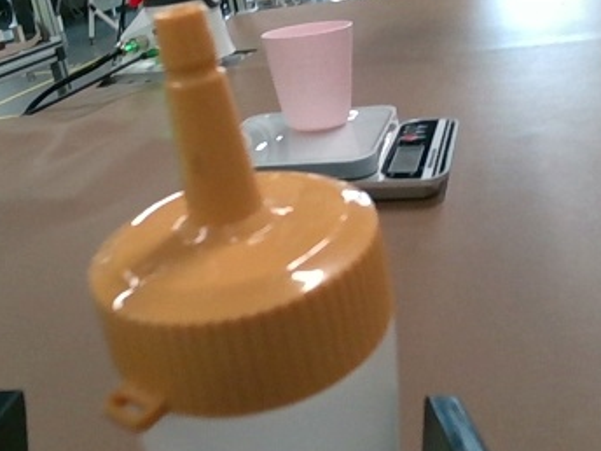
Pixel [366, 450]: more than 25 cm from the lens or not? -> no
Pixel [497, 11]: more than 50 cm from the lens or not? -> yes
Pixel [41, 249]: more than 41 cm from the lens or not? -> yes
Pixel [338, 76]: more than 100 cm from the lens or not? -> no
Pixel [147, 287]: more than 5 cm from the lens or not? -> yes
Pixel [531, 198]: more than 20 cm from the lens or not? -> yes
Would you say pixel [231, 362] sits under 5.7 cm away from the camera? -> no
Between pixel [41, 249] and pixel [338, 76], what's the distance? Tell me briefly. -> About 27.6 cm.
